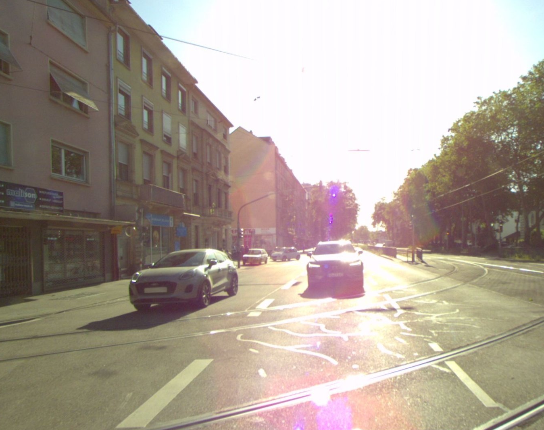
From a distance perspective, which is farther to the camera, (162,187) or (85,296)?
(162,187)

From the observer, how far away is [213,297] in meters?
10.2

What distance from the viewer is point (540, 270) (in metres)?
15.7

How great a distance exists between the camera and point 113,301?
13.4 m

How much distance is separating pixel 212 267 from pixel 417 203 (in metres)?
65.6

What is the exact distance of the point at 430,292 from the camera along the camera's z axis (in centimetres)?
1041

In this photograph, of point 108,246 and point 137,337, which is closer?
point 137,337

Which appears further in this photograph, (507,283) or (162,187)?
(162,187)

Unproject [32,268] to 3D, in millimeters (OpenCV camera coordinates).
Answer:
(-8683, 2063, 15120)

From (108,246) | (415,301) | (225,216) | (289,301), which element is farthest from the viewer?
(225,216)

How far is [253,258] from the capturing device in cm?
3277

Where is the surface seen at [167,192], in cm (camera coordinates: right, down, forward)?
(-619, -129, 2449)

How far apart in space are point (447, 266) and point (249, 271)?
13.3m

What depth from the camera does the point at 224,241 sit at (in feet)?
119

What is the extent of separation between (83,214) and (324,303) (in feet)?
43.6

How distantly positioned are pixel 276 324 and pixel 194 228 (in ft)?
75.6

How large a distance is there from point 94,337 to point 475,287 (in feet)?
34.8

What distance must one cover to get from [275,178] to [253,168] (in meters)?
4.41

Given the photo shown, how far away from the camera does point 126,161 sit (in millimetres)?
21746

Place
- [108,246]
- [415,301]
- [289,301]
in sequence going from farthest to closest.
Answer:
1. [108,246]
2. [289,301]
3. [415,301]

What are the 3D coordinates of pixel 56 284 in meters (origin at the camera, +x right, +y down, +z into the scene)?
(-8.42, 2.86, 16.07)

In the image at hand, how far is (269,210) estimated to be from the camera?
215 ft

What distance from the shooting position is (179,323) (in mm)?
8183
